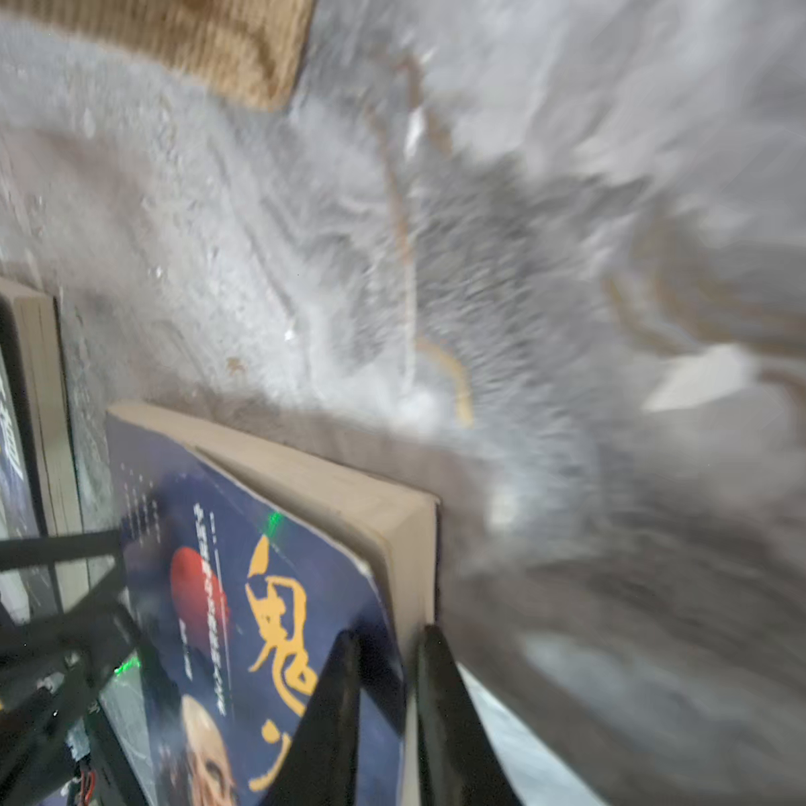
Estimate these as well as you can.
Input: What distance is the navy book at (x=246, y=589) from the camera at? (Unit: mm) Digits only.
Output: 115
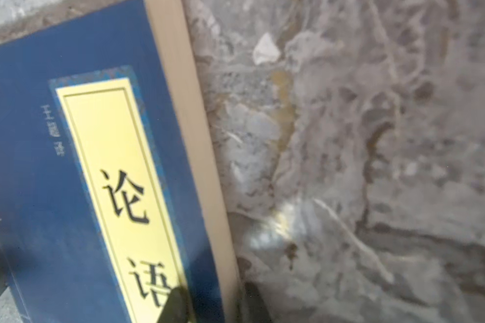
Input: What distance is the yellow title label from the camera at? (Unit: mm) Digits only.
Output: 85
